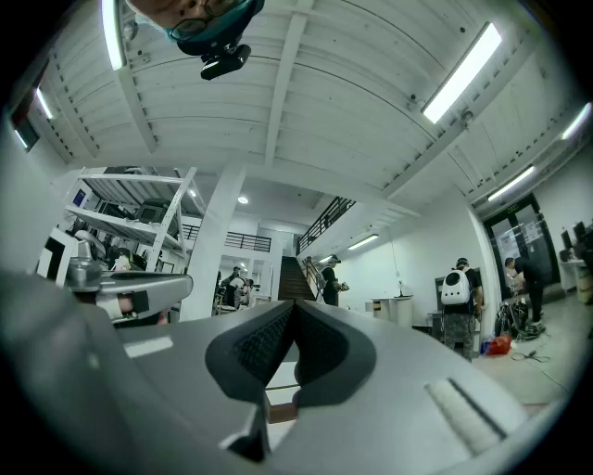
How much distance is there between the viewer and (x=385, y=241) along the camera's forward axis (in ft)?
10.701

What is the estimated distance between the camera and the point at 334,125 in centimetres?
132.1

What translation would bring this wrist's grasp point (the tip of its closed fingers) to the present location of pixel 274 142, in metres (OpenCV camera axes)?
(-0.253, -1.102, 1.341)

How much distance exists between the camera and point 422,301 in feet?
6.643

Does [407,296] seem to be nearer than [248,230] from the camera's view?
Yes

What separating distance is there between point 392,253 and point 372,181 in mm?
1977

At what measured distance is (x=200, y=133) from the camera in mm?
1354

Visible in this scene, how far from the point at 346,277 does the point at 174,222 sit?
183.90 inches

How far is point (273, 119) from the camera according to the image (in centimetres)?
119.7

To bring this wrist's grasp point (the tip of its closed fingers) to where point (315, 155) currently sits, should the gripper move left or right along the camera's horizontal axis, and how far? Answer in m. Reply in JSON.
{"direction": "right", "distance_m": 0.248}

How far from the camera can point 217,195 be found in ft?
4.374

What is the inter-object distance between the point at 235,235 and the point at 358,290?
5982mm

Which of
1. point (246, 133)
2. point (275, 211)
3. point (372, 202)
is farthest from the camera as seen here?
point (275, 211)

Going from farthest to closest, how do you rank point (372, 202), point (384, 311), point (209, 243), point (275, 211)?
point (275, 211) > point (384, 311) > point (372, 202) > point (209, 243)

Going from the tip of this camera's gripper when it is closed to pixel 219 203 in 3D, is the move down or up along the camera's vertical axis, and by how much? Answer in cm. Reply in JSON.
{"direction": "up", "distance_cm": 35.6}

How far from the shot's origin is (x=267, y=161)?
5.541ft

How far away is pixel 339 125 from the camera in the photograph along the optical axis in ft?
4.312

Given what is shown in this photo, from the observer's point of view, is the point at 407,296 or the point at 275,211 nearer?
the point at 407,296

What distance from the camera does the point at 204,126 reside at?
50.57 inches

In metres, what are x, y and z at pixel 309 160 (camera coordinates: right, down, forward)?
(0.160, -1.004, 1.794)

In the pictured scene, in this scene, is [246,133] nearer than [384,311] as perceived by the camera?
Yes

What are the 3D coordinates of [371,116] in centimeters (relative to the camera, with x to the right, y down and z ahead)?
(79.5, -126.1, 115.1)

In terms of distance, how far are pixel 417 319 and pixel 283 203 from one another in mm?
6687

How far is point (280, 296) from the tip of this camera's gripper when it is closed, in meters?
3.210

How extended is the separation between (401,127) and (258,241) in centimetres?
686.1

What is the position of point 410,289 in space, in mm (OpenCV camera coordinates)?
(2355, 1172, 2332)

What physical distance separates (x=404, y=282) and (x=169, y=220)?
381.3 cm
